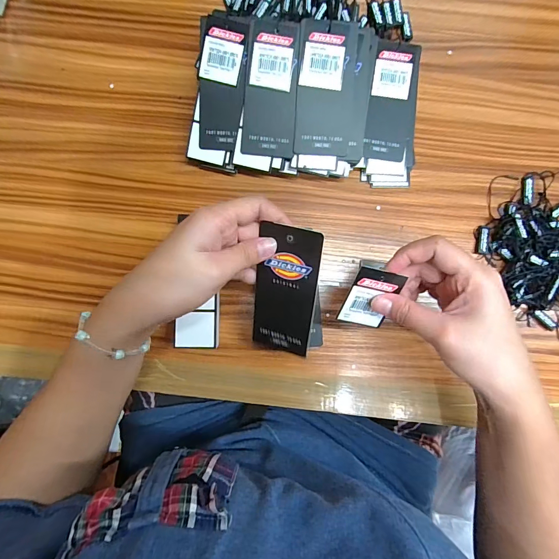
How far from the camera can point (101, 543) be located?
0.176 meters

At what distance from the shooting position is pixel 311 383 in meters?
0.324

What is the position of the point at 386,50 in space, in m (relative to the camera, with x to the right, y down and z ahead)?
(0.100, -0.213, 0.320)

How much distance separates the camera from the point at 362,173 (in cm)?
33.5

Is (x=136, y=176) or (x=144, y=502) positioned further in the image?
(x=136, y=176)

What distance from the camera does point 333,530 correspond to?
0.214m

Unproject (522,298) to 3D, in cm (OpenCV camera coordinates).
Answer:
(22.6, 1.7, 32.0)

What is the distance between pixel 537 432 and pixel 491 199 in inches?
8.33

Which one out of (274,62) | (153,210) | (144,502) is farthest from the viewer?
(153,210)

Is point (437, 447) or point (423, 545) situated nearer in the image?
point (423, 545)

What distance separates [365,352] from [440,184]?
7.07 inches

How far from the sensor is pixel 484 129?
0.341 meters

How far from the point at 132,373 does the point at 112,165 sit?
210 millimetres

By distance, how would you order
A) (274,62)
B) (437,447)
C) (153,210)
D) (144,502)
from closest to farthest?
(144,502) < (274,62) < (153,210) < (437,447)

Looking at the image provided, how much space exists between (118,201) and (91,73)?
0.141 m

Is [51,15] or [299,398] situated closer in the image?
[299,398]

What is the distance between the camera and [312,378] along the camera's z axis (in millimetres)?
325

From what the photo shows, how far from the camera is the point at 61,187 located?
0.341 metres

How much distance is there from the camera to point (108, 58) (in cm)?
35.9

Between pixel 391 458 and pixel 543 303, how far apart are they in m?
0.225

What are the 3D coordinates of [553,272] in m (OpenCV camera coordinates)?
(0.250, -0.006, 0.315)

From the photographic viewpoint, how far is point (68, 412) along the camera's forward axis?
241 millimetres

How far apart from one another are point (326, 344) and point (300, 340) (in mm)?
57
